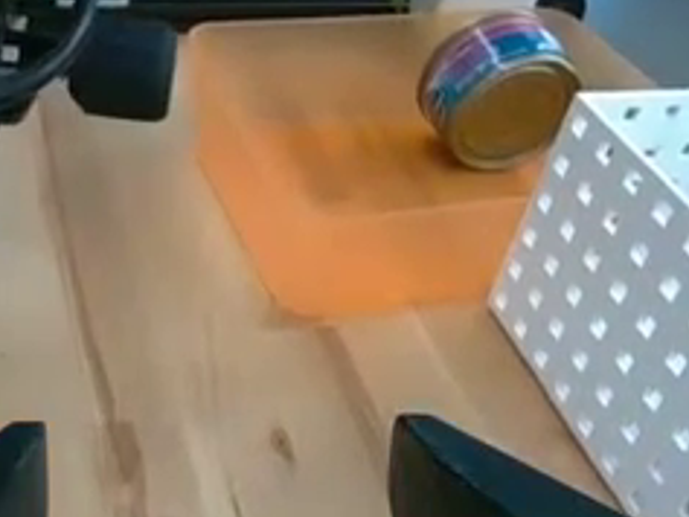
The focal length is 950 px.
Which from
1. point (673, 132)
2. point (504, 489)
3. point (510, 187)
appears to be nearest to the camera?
point (504, 489)

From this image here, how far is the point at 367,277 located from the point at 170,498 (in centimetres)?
14.9

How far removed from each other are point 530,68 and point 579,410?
0.688ft

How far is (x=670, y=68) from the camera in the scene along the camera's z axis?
9.199ft

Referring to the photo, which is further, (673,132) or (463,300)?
(463,300)

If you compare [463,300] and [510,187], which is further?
[510,187]

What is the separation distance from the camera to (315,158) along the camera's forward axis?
577 mm

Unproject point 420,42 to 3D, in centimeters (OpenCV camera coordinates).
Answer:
(4.2, -13.0, 60.1)

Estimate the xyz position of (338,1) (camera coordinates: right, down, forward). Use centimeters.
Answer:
(-0.8, -18.6, 70.9)

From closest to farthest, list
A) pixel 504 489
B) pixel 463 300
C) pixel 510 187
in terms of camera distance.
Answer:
pixel 504 489 → pixel 463 300 → pixel 510 187

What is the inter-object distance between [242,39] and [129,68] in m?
0.211

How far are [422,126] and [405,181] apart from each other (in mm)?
66

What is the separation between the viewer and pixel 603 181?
41.4 cm

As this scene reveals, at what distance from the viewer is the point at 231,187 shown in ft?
1.621

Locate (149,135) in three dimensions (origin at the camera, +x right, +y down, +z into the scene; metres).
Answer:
(-0.117, -0.074, 0.562)

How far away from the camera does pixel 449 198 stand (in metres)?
0.571

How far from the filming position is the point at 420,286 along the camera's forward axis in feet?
1.569

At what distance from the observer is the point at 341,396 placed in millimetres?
431

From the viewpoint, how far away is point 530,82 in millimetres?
563

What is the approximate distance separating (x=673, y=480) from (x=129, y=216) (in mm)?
283

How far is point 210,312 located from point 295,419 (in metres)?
0.074

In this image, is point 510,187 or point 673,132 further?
point 510,187

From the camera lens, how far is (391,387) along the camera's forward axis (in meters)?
0.443
